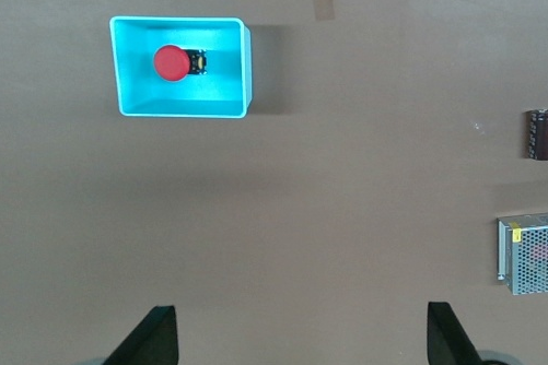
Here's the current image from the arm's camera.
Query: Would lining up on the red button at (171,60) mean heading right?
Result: nope
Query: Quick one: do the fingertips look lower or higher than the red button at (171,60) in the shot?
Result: lower
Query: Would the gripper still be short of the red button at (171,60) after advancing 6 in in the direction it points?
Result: yep
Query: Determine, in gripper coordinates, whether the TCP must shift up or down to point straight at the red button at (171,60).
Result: up
